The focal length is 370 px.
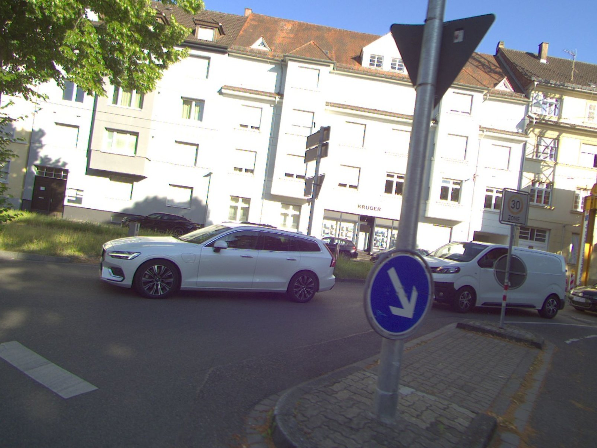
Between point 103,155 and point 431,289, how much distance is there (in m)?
28.5

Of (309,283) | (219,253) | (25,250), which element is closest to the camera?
(219,253)

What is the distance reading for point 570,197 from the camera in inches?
1079

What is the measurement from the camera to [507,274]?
22.8 feet

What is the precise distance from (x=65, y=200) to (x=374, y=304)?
87.4 feet

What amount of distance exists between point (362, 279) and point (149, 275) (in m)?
7.92

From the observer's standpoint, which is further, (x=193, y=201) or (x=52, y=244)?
(x=193, y=201)

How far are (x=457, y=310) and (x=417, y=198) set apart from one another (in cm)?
1967

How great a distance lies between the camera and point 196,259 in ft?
21.9

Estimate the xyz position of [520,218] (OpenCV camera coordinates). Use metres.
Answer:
(4.38, -0.11, 6.98)

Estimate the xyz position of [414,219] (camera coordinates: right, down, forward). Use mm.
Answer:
(8822, -327, 27450)

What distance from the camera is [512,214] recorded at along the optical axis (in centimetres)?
695

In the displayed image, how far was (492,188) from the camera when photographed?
27620 millimetres

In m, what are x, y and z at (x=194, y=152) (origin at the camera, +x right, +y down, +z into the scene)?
(-7.63, -5.01, 27.87)

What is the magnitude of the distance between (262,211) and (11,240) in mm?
18947

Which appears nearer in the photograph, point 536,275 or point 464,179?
point 536,275

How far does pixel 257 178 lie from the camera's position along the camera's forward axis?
1087 inches

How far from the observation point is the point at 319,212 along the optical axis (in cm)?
2749

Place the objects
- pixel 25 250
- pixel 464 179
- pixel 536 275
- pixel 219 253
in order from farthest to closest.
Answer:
pixel 464 179, pixel 536 275, pixel 25 250, pixel 219 253

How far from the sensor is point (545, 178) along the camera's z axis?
89.8 feet

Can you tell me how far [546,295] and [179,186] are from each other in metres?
24.2

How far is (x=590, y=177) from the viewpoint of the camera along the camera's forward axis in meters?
27.4

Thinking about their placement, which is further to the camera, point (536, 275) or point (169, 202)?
point (169, 202)
